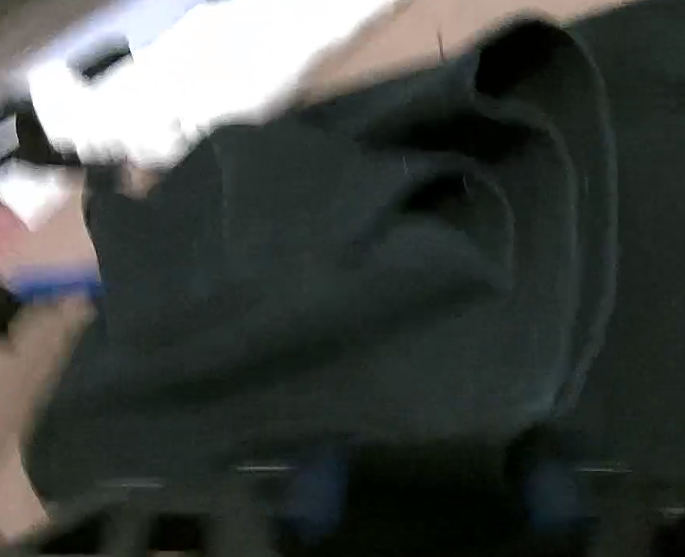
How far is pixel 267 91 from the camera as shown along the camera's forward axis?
352mm

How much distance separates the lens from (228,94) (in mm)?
356

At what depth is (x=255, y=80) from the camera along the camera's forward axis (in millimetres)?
356

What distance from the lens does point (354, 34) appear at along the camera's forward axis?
397 millimetres

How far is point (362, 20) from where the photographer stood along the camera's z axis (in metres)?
0.397
